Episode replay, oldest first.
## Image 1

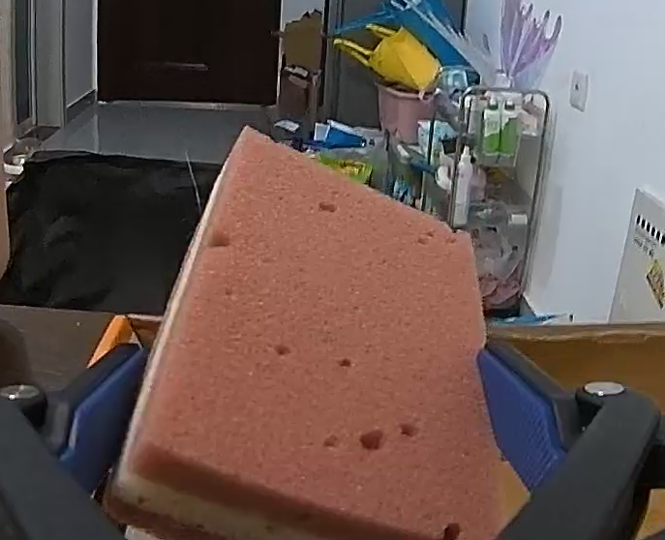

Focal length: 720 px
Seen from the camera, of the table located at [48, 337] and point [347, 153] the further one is point [347, 153].
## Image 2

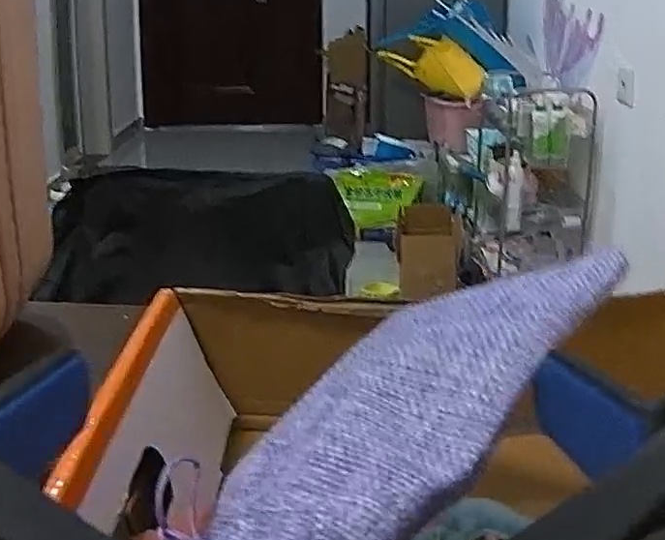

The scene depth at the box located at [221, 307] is 30.9 cm.
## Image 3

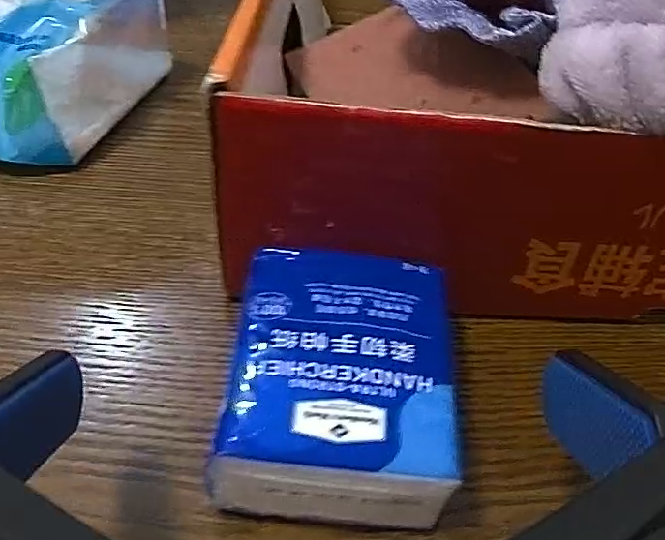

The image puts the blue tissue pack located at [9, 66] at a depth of 25.8 cm.
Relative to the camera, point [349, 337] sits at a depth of 17.5 cm.
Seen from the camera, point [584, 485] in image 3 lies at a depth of 17.5 cm.
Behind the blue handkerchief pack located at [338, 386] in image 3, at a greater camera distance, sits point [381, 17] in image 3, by 10.9 cm.
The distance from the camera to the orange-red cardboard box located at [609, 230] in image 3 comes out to 19.5 cm.
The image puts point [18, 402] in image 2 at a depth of 10.8 cm.
